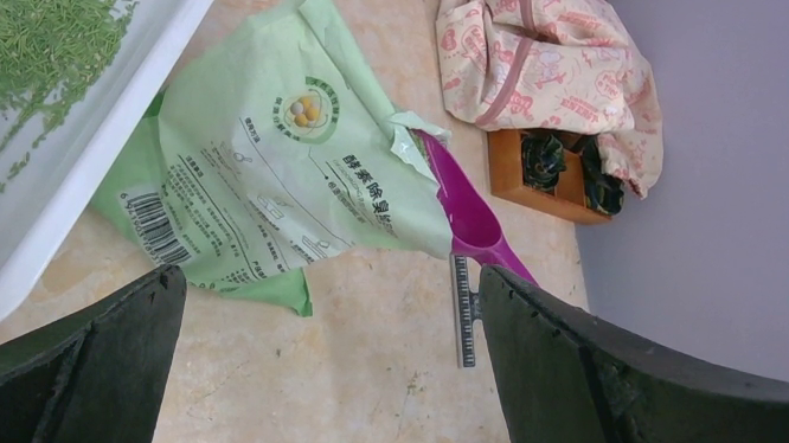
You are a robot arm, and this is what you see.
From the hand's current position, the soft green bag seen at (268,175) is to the left.
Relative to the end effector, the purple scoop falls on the right.
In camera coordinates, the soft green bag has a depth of 34.7 cm.
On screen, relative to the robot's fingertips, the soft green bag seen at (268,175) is higher.
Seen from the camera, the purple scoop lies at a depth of 39.3 cm.
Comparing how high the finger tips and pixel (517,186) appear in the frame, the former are lower.
